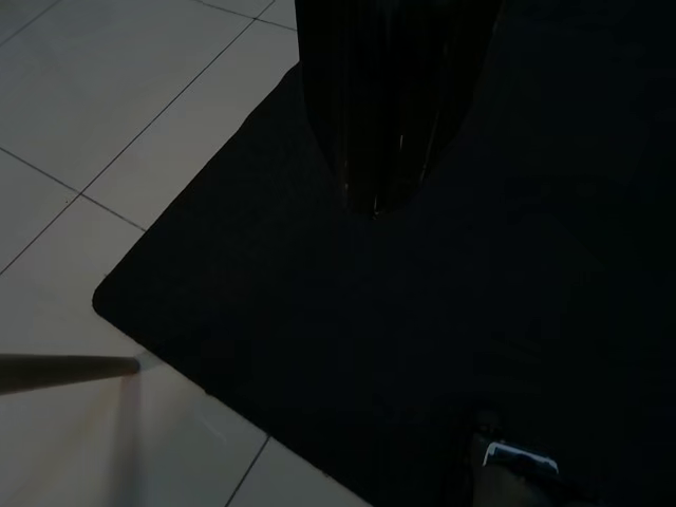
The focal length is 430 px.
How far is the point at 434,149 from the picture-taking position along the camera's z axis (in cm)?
8.0

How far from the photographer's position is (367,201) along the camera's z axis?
0.092m
